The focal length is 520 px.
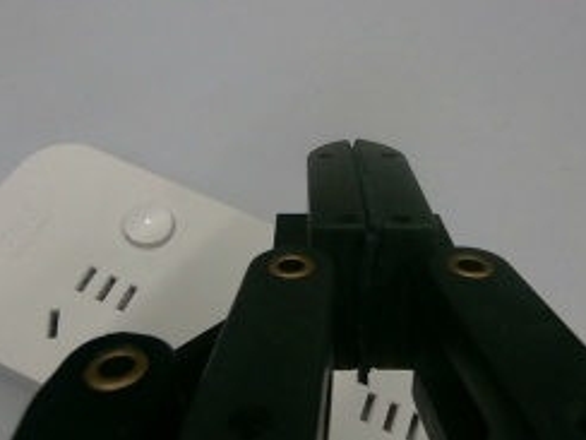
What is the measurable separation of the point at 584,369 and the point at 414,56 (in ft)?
0.715

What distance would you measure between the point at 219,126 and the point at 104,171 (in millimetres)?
64

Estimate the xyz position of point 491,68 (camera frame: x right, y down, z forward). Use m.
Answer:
(0.098, -0.075, 0.251)

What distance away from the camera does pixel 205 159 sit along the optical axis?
0.210 meters

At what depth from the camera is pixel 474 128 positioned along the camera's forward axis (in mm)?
231

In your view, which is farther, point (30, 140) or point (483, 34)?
point (483, 34)

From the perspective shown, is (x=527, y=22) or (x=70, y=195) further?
(x=527, y=22)

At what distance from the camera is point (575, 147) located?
23.0cm

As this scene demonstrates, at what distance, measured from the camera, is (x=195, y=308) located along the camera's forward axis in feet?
0.483

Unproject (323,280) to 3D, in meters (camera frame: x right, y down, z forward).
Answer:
(0.004, 0.008, 0.073)

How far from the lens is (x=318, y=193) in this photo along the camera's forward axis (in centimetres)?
9.0

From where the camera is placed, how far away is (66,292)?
0.479 feet

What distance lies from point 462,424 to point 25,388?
14.1 cm

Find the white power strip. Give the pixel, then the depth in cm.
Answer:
(63, 265), 15.0 cm

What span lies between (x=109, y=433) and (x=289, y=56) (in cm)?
21.3

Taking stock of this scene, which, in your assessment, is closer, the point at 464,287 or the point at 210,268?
the point at 464,287

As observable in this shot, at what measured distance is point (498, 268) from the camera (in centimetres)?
7.5

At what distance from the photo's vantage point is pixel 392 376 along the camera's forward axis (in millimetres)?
138
